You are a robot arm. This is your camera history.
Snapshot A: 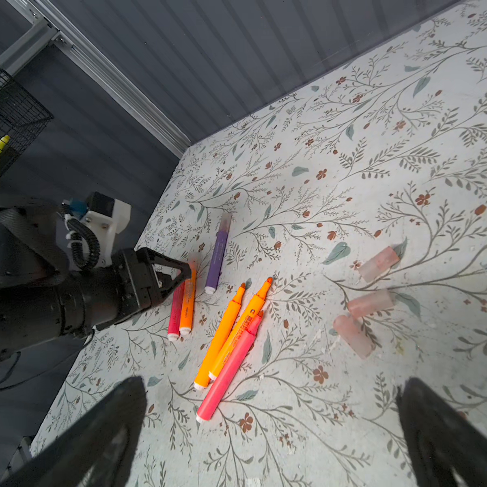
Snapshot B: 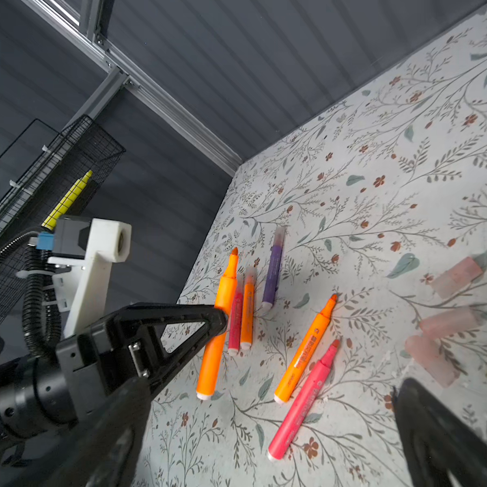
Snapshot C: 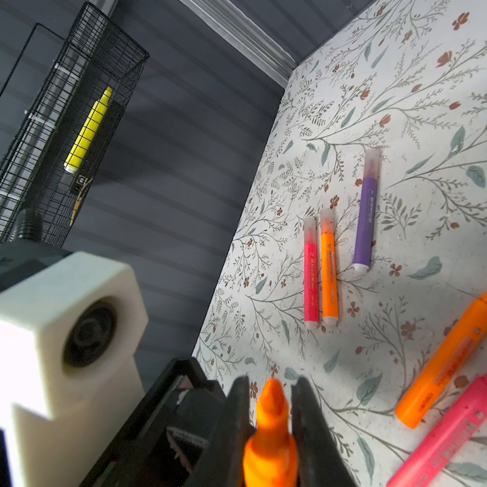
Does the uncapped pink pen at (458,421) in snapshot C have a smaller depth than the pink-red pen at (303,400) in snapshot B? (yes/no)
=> Yes.
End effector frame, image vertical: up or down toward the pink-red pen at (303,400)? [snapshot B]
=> Down.
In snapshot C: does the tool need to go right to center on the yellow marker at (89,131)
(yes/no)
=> No.
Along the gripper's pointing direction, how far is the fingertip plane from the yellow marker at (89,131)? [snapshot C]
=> About 12.9 in.
